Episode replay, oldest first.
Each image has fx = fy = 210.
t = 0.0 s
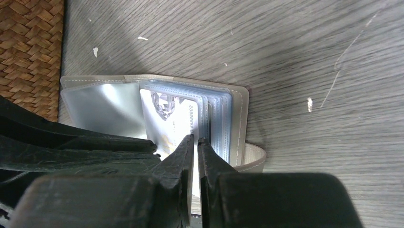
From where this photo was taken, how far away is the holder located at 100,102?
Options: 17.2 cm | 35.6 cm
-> 17.2 cm
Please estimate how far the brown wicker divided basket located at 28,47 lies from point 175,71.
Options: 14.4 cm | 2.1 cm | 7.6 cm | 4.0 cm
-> 14.4 cm
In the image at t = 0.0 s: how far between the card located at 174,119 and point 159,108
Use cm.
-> 1.5 cm
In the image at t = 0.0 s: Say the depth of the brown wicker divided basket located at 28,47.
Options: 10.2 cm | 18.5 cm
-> 18.5 cm
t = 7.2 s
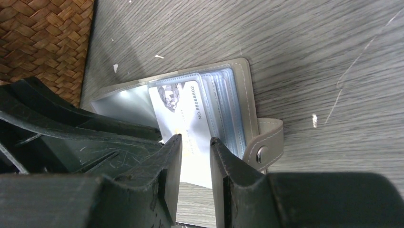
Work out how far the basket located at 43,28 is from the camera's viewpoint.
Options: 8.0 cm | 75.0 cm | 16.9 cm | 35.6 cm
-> 16.9 cm
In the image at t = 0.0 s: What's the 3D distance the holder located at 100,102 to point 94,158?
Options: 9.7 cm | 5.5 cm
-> 5.5 cm
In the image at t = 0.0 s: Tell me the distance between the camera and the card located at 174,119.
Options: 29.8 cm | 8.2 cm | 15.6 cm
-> 15.6 cm
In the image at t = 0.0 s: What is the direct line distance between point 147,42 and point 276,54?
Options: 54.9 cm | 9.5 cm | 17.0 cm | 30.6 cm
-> 9.5 cm
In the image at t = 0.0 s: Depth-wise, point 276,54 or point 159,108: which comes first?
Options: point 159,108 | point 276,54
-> point 276,54
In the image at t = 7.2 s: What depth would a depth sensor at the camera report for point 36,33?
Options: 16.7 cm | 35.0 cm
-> 16.7 cm
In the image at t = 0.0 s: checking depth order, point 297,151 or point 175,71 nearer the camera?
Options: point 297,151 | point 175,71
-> point 297,151
